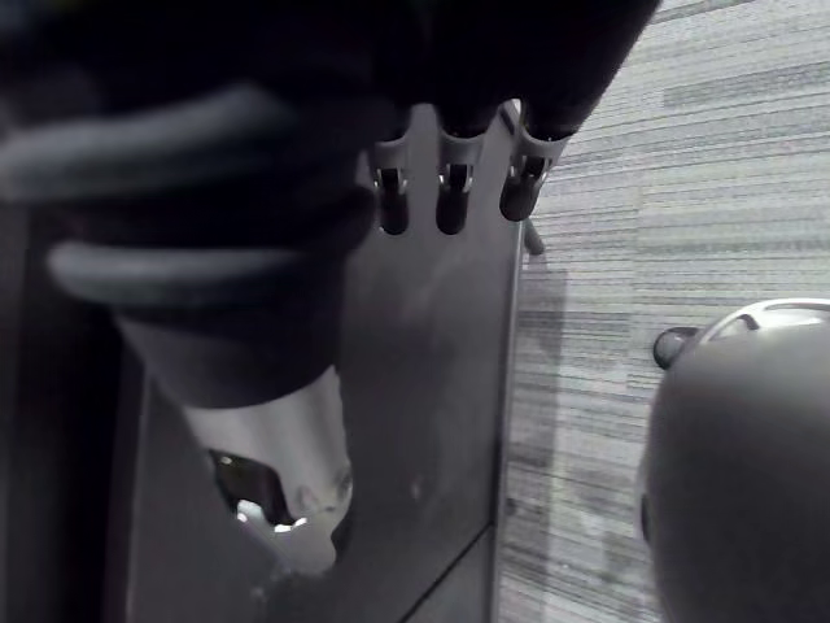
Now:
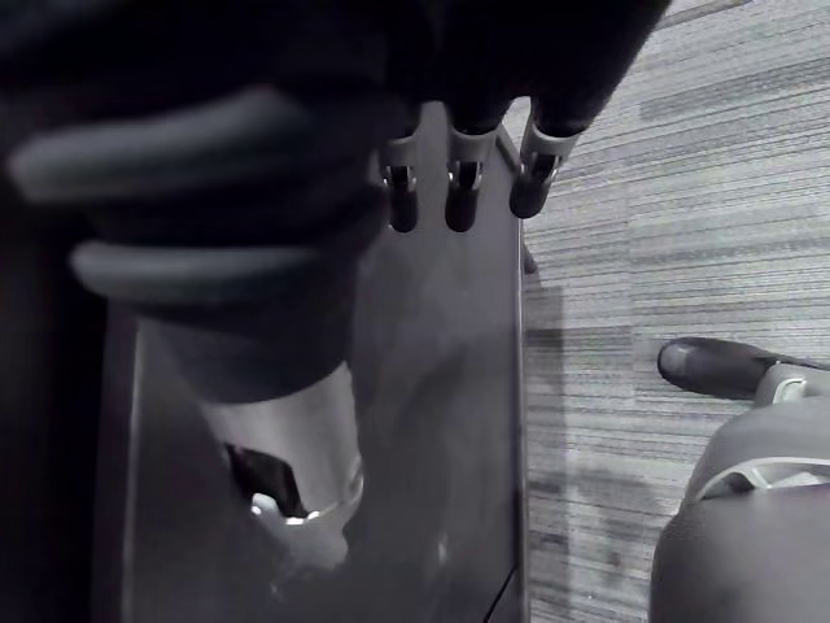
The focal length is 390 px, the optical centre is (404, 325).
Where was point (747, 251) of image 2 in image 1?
[753, 247]
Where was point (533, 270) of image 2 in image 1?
[540, 252]
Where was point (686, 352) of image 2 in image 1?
[682, 341]
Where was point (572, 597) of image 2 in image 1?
[549, 565]
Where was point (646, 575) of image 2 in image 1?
[622, 549]
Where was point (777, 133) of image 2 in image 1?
[798, 130]
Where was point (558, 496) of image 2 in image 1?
[543, 470]
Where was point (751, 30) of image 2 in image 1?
[785, 23]
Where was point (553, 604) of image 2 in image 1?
[530, 570]
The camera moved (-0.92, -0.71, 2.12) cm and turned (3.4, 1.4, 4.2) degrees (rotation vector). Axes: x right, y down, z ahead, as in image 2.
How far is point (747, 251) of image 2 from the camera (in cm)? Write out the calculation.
In image 1: (753, 247)
Lens distortion: small
Without the rotation = (753, 247) rotated by (-3.4, -1.4, -4.2) degrees = (727, 248)
Parallax in x = 727 − 747 = -20 px
Pixels from centre = 727 − 404 = 323 px
Depth = (focal length × move right − pixels from centre × move ahead) ÷ parallax = (390 × (-0.92) − 323 × 2.12) ÷ (-20) = (-358.8 − 684.76) ÷ (-20) = -1043.56 ÷ (-20) = 52.2 cm
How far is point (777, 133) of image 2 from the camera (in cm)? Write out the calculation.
In image 1: (798, 130)
Lens distortion: too large to triangulate
Estimated depth ≈ 51.0 cm
